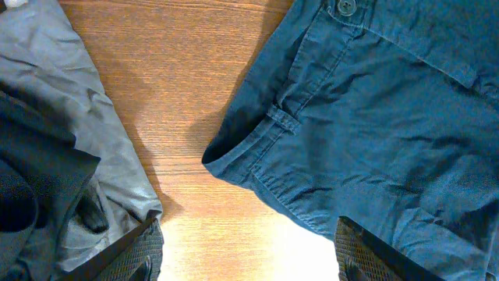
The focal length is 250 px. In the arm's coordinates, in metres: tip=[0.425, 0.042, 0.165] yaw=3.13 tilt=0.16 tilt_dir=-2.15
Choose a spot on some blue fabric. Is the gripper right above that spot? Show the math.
Blue fabric: at (357, 136)
Going straight down, the gripper lands at: (235, 121)
Offset right in the picture ≈ 0.124 m
Offset up in the picture ≈ -0.015 m
Picture right, in the arm's axes = (cos(yaw), sin(yaw)) = (cos(3.13), sin(3.13)) = (-1.000, 0.012)
Picture up, in the arm's axes = (-sin(yaw), cos(yaw)) = (-0.012, -1.000)
Move = offset right * picture right + offset up * picture up = 0.124 * (-1.000, 0.012) + (-0.015) * (-0.012, -1.000) = (-0.124, 0.016) m
Goal = tip + move = (0.425, 0.042) + (-0.124, 0.016) = (0.301, 0.058) m
Distance to move = sqrt((-0.124)^2 + 0.016^2) = 0.125 m
Lined up (within 0.02 m)? 0.125 >= 0.02, so no
